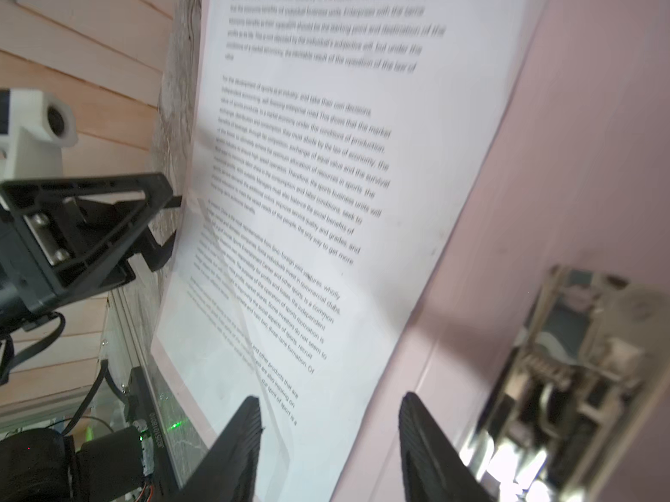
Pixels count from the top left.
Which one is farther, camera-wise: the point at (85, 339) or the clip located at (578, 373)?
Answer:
the point at (85, 339)
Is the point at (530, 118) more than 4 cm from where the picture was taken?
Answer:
yes
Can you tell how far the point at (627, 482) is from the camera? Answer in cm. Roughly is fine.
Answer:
8 cm
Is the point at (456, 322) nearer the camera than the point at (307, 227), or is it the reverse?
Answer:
the point at (456, 322)
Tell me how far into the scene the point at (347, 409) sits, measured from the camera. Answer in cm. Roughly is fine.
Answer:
15 cm
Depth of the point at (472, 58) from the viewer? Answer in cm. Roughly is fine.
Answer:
11 cm
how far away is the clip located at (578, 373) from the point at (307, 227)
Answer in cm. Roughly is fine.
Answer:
13 cm
